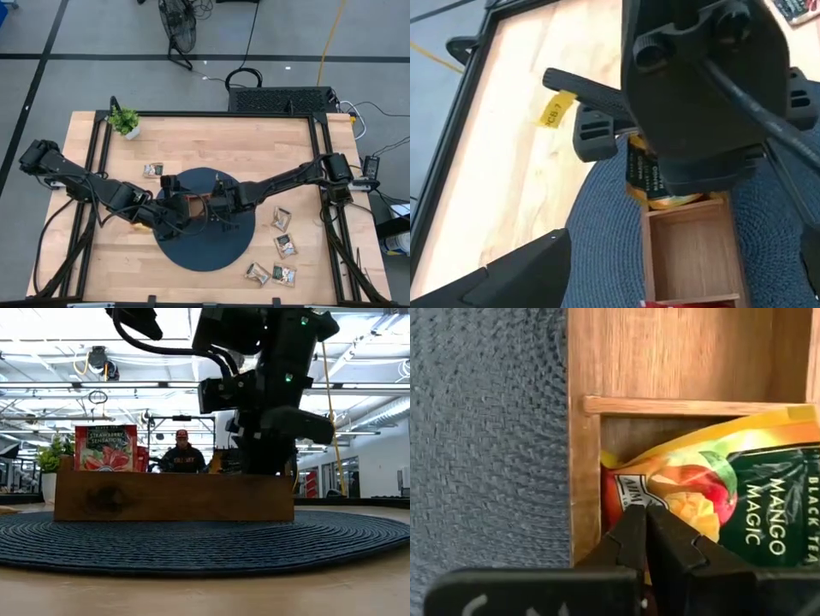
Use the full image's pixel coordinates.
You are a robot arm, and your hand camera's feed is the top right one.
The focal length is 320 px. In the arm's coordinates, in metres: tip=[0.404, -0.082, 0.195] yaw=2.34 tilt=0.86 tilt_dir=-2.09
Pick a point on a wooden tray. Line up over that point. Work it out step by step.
Wooden tray: pixel (692, 255)
Spot straight below the gripper: (735, 294)
Error right in the image ≈ -0.035 m
Error up in the image ≈ 0.036 m
Image right, in the arm's axes = (cos(yaw), sin(yaw)) = (cos(2.34), sin(2.34)) = (-0.696, 0.718)
Image up, in the arm's axes = (-sin(yaw), cos(yaw)) = (-0.718, -0.696)
Move = error right · image right + error up · image up = -0.035 · (-0.696, 0.718) + 0.036 · (-0.718, -0.696) = (-0.001, -0.050) m
Goal = tip + move = (0.404, -0.082) + (-0.001, -0.050) = (0.403, -0.132) m
Length of the move = √((-0.001)² + (-0.050)²) = 0.050 m
Lined up to begin with (within 0.02 m)? 0.050 ≥ 0.02, so no
